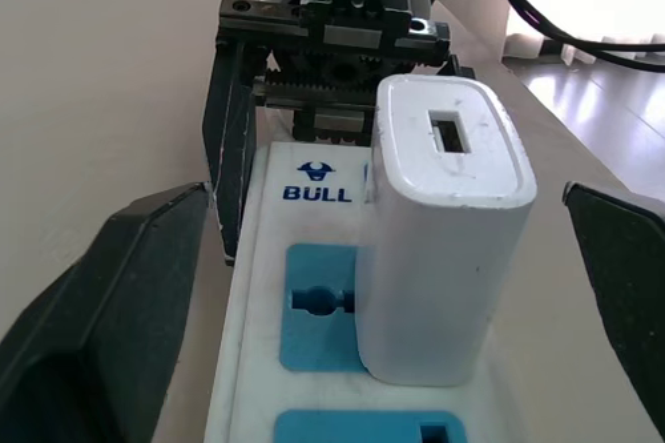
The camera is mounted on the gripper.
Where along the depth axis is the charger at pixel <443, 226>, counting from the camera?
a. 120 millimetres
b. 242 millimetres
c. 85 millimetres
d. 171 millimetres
c.
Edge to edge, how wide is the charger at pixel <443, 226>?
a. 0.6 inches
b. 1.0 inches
b.
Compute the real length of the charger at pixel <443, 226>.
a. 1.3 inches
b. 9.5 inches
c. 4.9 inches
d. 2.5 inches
d.
